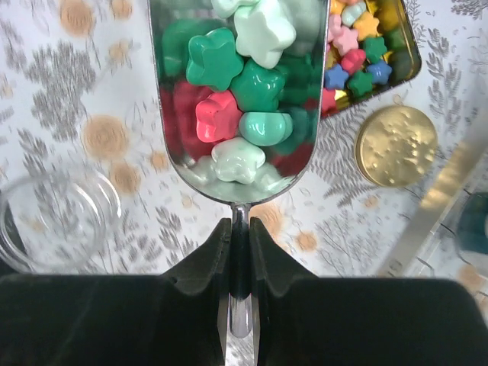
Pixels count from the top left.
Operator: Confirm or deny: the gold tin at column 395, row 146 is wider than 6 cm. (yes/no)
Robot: yes
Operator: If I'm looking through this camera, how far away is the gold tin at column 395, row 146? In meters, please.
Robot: 0.30 m
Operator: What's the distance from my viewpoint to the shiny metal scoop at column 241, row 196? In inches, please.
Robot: 5 in
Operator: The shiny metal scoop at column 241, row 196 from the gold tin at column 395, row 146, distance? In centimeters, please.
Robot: 24 cm
